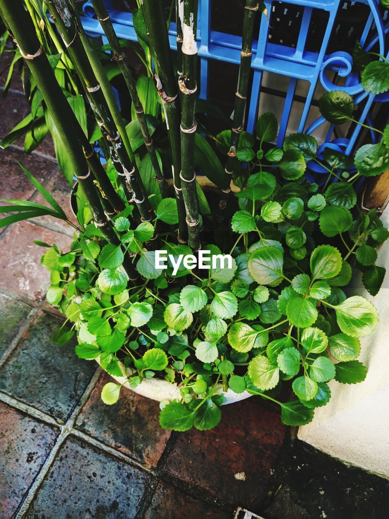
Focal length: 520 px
which one closer to camera, the round green leaf at pixel (x=357, y=316) or the white plant pot at pixel (x=167, y=387)?

the round green leaf

How far should the jaws open to grab the round green leaf at pixel (x=357, y=316)?

0.056 m

distance from the white plant pot at pixel (x=167, y=387) to the round green leaf at pixel (x=357, y=316)?

0.344 m

